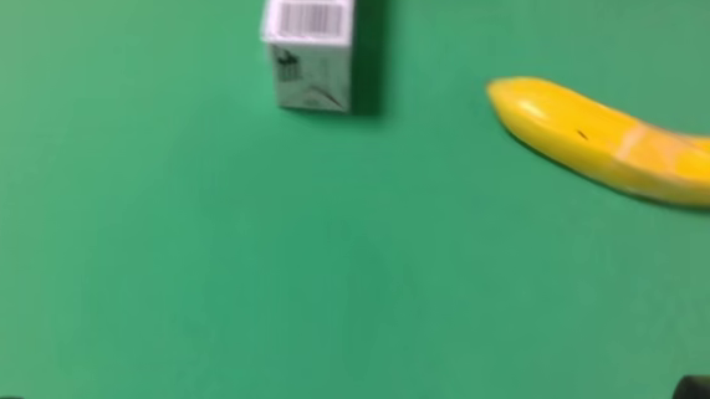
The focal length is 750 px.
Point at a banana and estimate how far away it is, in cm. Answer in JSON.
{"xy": [604, 143], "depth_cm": 38.6}
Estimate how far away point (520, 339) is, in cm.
37.8
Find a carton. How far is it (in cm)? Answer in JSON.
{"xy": [312, 30], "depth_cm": 36.7}
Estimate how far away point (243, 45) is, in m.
0.435
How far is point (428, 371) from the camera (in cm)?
37.2
